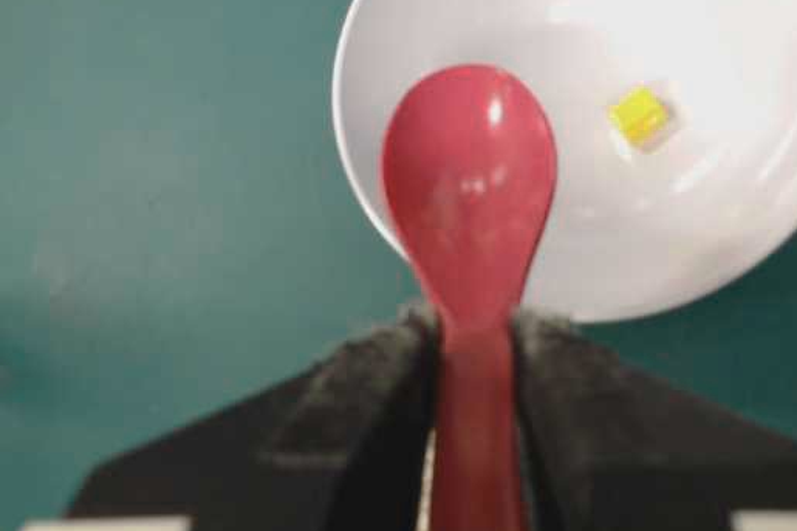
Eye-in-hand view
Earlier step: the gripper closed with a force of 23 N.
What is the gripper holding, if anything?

The gripper is holding a red spoon by its handle.

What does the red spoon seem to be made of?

Smooth, glossy plastic

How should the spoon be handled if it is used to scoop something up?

Keep it level and steady

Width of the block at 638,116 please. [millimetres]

15

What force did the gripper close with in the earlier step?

The gripper closed with a force of 23 N.

